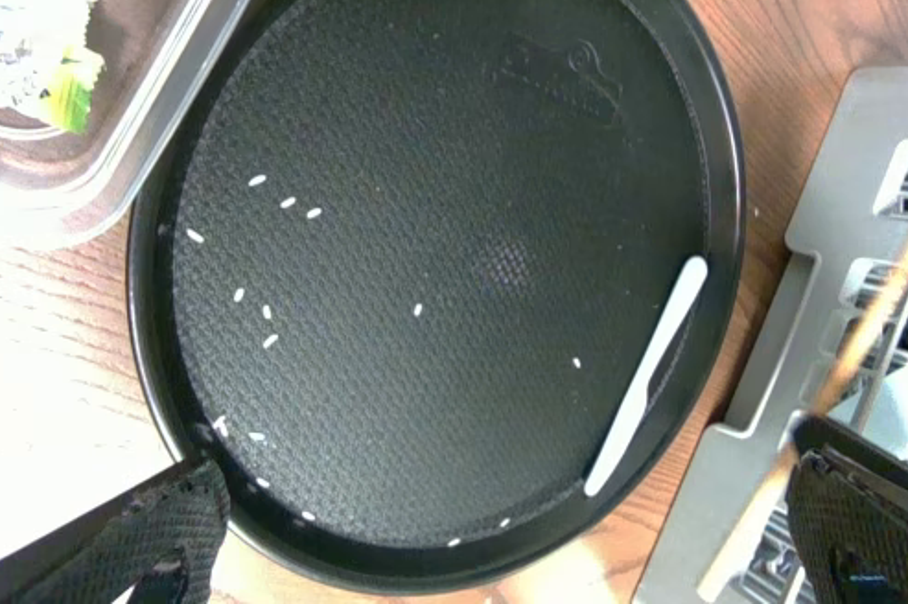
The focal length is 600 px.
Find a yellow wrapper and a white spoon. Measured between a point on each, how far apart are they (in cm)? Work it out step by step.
Yellow wrapper: pixel (74, 91), depth ≈ 18.4 cm
White spoon: pixel (647, 374), depth ≈ 40.4 cm
Difference in the image plane ≈ 26.1 cm
Depth difference = 40.4 - 18.4 = 22.0 cm
Distance = √(difference in the image plane² + depth difference²) = √(26.1² + 22.0²) = 34.1 cm
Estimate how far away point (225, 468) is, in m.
0.257
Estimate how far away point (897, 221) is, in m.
0.421
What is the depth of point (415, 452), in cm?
31.7
